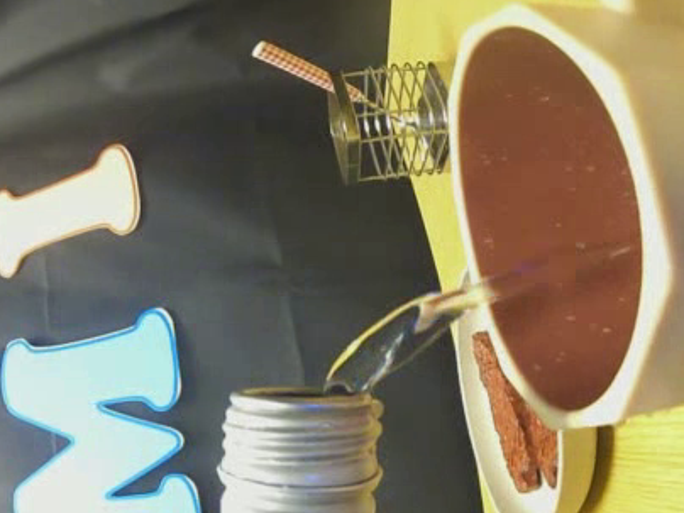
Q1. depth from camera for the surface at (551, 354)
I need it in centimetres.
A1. 9.3

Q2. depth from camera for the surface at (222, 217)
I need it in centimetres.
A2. 71.8

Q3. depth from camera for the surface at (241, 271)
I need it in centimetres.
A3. 68.2

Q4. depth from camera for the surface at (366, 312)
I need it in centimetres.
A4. 64.4

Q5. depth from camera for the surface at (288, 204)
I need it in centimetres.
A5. 71.7

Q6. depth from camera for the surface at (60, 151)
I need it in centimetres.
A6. 81.6

